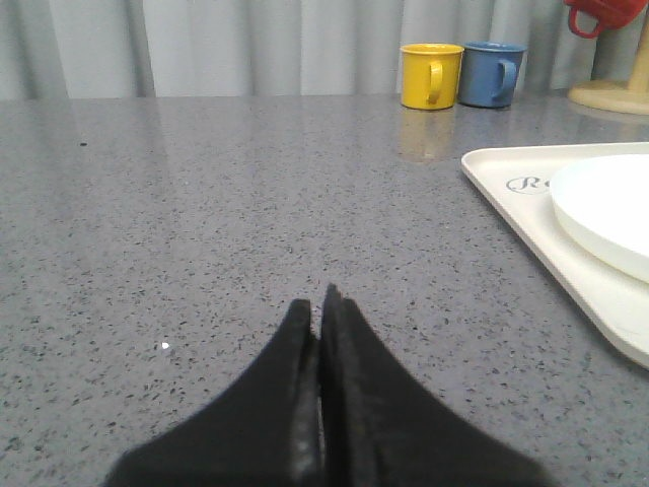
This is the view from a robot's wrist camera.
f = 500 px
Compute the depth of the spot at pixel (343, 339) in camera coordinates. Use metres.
The camera is 0.096 metres from the spot at pixel (343, 339).

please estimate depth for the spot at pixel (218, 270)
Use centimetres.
About 28.1 centimetres.

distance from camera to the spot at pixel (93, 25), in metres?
I'd estimate 0.643 metres.

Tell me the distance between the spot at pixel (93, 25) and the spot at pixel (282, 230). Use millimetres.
Best guess: 491 millimetres.

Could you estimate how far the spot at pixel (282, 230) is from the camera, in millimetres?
About 323 millimetres from the camera.

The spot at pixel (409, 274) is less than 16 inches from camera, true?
Yes

